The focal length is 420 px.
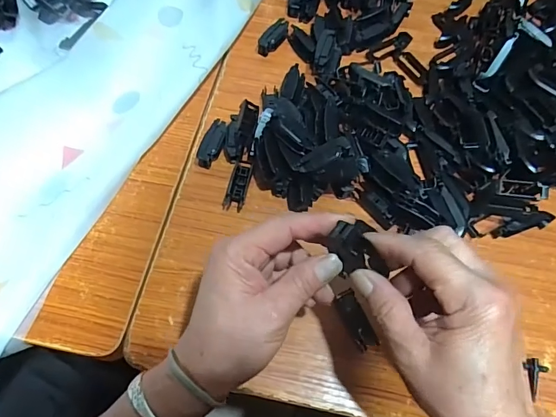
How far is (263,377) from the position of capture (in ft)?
1.06

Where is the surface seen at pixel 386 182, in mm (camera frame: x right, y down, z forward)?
(95, -23, 365)

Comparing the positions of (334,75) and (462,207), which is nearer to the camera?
(462,207)

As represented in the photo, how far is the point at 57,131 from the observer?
1.326ft

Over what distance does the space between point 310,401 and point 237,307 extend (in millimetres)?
122

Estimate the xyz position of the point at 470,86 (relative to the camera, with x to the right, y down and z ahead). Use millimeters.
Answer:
(193, -122, 419)

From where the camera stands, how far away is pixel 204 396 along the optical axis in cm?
24.8

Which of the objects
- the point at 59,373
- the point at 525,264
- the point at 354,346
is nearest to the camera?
the point at 354,346

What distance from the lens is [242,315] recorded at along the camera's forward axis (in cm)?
24.7

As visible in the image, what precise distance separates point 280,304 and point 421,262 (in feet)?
0.29

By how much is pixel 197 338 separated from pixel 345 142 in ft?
0.68

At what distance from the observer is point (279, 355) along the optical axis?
13.06 inches

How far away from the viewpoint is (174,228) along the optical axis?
14.86 inches

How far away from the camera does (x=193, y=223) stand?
38.0cm

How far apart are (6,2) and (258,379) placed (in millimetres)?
455

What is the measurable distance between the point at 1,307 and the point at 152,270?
0.12 metres

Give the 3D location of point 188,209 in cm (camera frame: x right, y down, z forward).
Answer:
(-8.3, 0.1, 38.6)

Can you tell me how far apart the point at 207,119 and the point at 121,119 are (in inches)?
3.28

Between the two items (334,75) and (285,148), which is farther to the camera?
(334,75)

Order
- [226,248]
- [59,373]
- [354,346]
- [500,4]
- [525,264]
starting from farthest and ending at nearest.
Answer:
[500,4] → [59,373] → [525,264] → [354,346] → [226,248]

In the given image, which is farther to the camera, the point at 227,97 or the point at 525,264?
the point at 227,97

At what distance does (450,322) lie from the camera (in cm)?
22.5

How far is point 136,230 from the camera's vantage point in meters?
0.38
